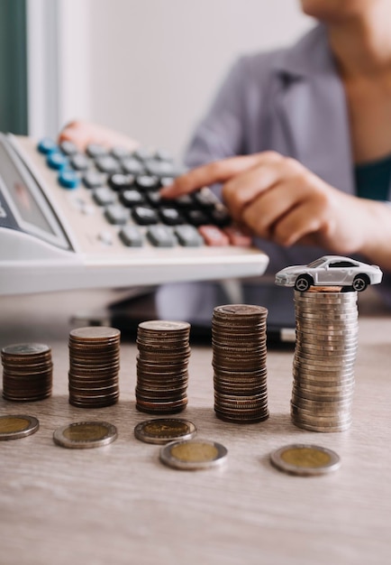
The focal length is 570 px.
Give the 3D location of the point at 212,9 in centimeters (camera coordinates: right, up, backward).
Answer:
(4, 70, -146)

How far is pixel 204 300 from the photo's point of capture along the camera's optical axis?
719 millimetres

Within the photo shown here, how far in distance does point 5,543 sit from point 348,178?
3.10ft

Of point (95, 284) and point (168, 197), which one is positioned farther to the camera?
point (168, 197)

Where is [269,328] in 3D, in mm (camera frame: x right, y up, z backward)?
(71, -43, -541)

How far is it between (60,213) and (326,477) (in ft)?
1.26

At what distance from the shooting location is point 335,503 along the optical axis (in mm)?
259

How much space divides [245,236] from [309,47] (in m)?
0.68

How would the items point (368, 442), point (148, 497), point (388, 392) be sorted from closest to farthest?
point (148, 497) → point (368, 442) → point (388, 392)

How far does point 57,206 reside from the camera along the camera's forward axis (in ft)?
1.91

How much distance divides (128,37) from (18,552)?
150 cm

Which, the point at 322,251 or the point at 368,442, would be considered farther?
the point at 322,251

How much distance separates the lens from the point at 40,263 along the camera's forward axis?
49 centimetres

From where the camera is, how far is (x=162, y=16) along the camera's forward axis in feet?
4.88

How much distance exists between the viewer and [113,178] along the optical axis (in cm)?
69

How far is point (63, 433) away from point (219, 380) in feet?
0.35

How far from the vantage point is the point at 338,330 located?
341 mm

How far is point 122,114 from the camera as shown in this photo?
1.55m

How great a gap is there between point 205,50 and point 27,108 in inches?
19.0

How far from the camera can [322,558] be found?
0.22m

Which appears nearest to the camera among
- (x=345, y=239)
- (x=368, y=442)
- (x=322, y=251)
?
(x=368, y=442)

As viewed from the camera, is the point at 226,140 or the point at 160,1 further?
the point at 160,1

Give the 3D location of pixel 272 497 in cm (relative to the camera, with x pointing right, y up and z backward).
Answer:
(4, -10, -26)
